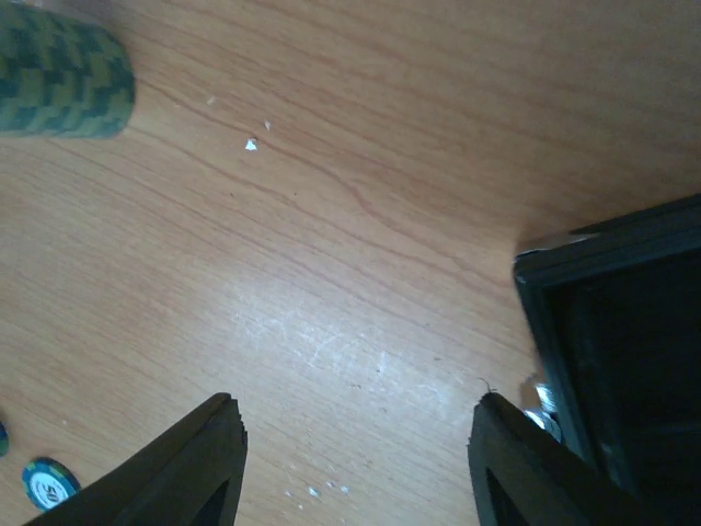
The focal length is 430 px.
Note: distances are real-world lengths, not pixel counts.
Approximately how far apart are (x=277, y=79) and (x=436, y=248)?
7.4 cm

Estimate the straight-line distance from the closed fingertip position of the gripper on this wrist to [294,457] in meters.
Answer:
0.10

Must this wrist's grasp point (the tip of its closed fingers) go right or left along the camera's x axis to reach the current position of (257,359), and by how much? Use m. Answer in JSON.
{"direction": "left", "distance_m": 0.038}

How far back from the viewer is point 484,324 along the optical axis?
140mm

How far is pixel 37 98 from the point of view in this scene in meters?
0.12

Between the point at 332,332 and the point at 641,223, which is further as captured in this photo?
the point at 332,332

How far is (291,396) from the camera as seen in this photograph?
171 millimetres

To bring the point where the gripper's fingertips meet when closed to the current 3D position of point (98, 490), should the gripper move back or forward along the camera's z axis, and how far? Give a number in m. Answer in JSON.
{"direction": "back", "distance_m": 0.041}

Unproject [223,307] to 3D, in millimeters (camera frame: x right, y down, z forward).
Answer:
(-50, 18, 168)

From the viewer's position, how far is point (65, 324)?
0.20m

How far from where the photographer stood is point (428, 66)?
0.12 meters

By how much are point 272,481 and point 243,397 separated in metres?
0.04

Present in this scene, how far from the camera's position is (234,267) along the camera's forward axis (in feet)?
0.53

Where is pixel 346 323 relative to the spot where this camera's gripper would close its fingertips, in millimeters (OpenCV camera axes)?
(-3, -12, 60)

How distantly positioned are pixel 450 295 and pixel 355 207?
4.2 centimetres

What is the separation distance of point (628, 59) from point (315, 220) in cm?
9.9

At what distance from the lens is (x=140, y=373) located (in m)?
0.19

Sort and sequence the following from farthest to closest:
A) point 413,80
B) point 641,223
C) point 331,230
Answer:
point 331,230 → point 413,80 → point 641,223

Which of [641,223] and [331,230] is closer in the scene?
[641,223]

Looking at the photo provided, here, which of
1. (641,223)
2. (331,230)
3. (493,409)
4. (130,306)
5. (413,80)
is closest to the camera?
(493,409)

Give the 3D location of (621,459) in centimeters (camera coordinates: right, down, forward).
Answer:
(6.4, 4.7, 10.1)

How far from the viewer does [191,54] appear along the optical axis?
14.2 centimetres

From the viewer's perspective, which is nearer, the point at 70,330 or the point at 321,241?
the point at 321,241

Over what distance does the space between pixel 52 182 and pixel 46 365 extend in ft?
0.31

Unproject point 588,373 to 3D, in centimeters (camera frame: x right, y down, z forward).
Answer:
(5.5, 2.6, 9.9)

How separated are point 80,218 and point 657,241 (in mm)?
198

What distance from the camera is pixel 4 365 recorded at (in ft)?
0.72
